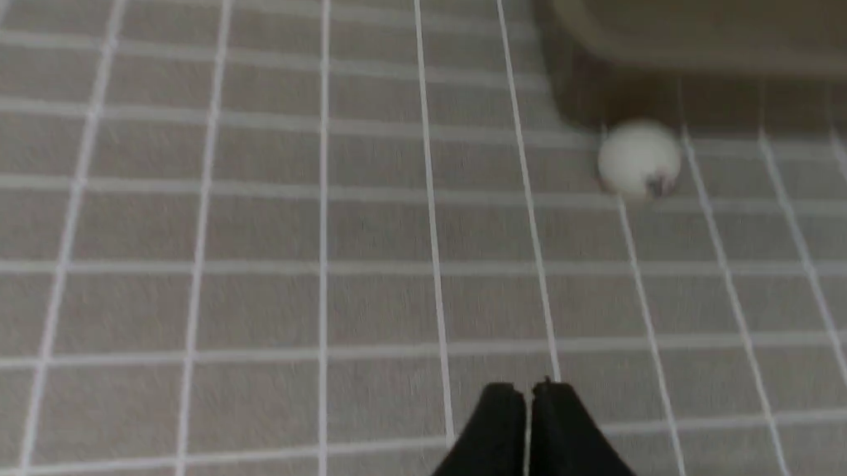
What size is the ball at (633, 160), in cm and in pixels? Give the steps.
Actual span ≈ 4.1 cm
Edge pixels: (597, 160), (681, 160)
Span in the image = 681 - 597 = 84 px
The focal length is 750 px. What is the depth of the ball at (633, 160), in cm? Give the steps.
Depth = focal length * actual span / span in the image = 750 * 4.1 / 84 = 36.6 cm
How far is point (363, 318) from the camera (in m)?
0.293
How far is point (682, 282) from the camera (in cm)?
34.9
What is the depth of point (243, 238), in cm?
29.4
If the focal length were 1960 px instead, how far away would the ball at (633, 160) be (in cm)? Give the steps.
Depth = focal length * actual span / span in the image = 1960 * 4.1 / 84 = 95.7 cm
